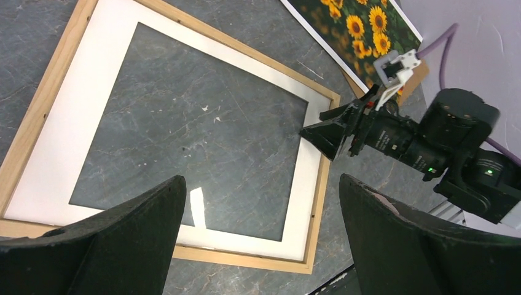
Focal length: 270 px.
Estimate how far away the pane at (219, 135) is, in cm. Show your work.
True span ≈ 30.3 cm
Endpoints: (104, 113), (297, 150)
Span in the image = √((297 − 104)² + (150 − 113)²) = 197 px
Distance = focal length × true span / span in the image = 270 × 30.3 / 197 = 41.5 cm
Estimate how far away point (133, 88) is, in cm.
35.8
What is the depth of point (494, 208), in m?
0.31
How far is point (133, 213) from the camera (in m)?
0.09
